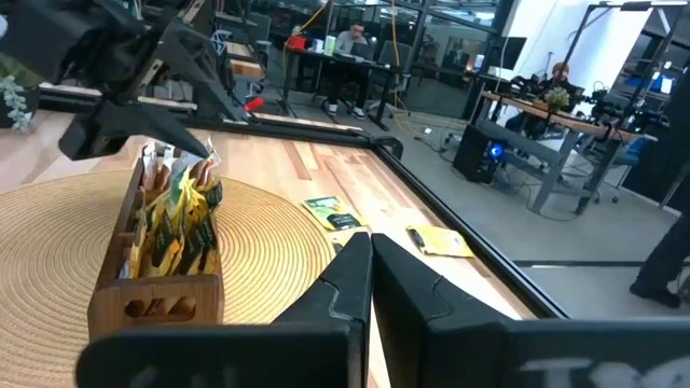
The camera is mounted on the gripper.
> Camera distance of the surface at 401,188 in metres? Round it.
0.6 m.
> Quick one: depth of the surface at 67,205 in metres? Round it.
0.4 m.
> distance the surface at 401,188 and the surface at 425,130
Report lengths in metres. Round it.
4.4 m.
